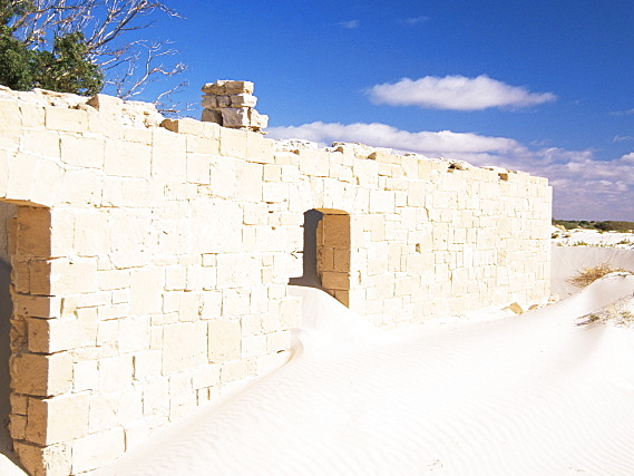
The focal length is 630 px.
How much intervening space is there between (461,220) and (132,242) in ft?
24.0

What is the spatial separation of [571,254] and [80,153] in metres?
20.7

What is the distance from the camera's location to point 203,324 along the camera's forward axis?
277 inches

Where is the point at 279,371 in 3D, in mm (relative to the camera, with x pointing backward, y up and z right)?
(-7652, -1590, -446)

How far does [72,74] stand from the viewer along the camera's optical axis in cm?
1610

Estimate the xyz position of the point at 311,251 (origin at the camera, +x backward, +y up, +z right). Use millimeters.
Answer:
(-11873, -240, -96)

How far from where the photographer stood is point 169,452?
617 centimetres

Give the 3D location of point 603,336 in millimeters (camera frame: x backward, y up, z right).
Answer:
(-9425, -1465, 4307)

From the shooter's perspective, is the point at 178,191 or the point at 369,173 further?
the point at 369,173

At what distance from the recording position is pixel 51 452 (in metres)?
5.72

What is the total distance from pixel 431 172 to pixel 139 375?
21.5 ft

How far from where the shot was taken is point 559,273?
21.4m

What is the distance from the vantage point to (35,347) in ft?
19.0

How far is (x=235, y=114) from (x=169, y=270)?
4114 millimetres

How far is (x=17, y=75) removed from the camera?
14.6 m

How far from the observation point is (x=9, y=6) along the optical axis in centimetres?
1658

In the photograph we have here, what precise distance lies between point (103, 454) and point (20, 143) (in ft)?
9.70

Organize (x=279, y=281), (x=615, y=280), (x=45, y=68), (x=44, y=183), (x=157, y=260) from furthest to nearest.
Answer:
(x=45, y=68) > (x=615, y=280) > (x=279, y=281) > (x=157, y=260) > (x=44, y=183)

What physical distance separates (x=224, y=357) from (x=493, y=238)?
7.58m

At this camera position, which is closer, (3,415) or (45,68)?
(3,415)

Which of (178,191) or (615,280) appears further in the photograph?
(615,280)

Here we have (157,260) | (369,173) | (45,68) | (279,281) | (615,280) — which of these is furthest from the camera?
(45,68)

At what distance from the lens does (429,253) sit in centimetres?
1117
